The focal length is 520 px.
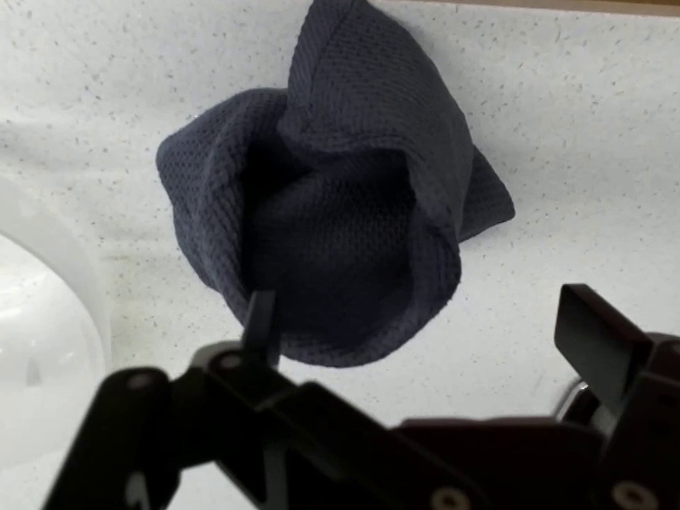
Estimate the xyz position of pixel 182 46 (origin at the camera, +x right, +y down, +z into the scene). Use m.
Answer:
(-0.080, -0.105, 0.257)

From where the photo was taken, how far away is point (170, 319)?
1.197 ft

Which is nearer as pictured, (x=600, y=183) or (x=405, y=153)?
(x=405, y=153)

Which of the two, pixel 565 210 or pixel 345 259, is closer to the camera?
pixel 345 259

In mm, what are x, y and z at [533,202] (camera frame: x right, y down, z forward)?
(133, -37, 363)

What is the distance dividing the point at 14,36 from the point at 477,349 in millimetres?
392

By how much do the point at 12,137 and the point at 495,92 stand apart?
270 millimetres

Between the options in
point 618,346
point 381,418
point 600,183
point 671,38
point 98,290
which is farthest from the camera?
point 381,418

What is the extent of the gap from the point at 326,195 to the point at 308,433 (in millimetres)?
154

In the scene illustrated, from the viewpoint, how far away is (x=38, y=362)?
0.33 meters

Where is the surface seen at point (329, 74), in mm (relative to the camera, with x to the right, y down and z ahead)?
(-5, -81, 230)

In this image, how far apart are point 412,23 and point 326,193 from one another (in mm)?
113

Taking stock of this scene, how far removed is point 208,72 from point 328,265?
4.91 inches

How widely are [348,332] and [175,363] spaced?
0.22m

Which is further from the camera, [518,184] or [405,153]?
[518,184]

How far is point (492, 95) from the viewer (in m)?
0.31

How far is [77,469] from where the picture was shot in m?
0.08

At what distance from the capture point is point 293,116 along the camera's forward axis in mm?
234

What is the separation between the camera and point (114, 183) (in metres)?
0.29

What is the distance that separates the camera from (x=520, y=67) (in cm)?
30.0

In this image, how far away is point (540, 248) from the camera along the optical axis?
1.283 ft

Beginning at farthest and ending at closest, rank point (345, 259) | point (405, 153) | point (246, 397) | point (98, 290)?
point (98, 290)
point (345, 259)
point (405, 153)
point (246, 397)

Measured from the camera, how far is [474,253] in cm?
38.2
